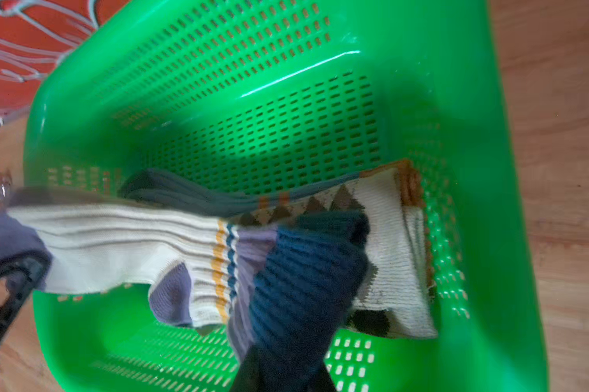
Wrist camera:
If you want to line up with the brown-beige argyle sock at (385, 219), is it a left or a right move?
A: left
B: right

B

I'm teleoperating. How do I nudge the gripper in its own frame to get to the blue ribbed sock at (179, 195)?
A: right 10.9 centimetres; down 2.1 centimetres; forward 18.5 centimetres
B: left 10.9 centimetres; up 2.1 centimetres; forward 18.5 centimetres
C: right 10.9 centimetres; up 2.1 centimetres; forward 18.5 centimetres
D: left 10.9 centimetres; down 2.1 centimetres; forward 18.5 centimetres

D

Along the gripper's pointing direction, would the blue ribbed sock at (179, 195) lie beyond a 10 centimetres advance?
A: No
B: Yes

B

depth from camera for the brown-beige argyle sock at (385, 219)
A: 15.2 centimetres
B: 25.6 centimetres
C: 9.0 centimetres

A

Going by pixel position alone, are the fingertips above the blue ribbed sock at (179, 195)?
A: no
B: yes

A

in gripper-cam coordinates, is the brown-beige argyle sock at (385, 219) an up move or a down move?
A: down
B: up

B

